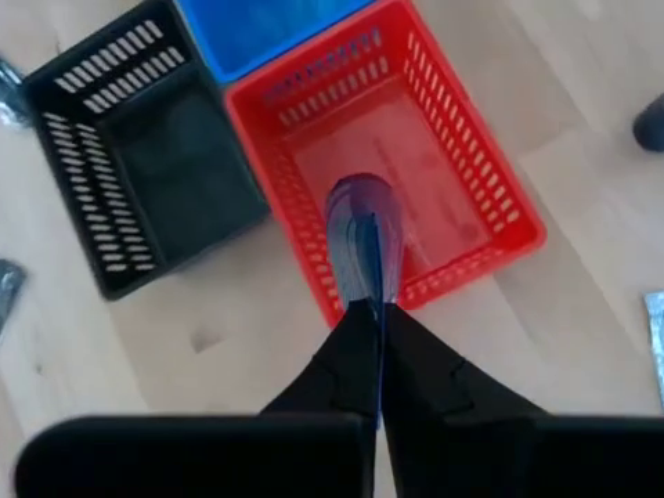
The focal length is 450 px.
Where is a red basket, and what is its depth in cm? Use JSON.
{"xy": [354, 108], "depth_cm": 29.0}
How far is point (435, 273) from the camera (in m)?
0.225
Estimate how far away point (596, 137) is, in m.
0.262
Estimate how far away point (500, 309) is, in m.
0.260
